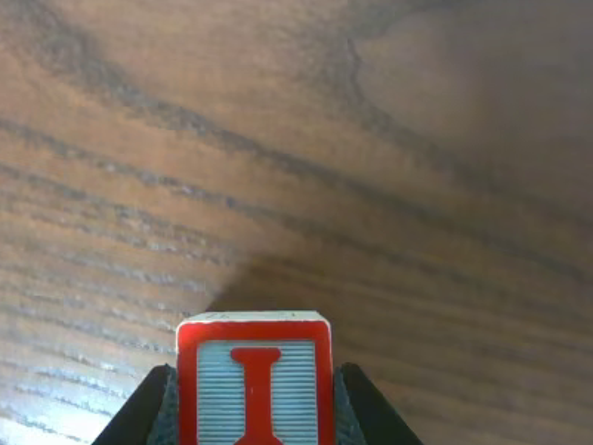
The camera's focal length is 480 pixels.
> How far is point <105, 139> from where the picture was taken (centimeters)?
12.4 centimeters.
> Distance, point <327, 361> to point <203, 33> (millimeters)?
92 millimeters.
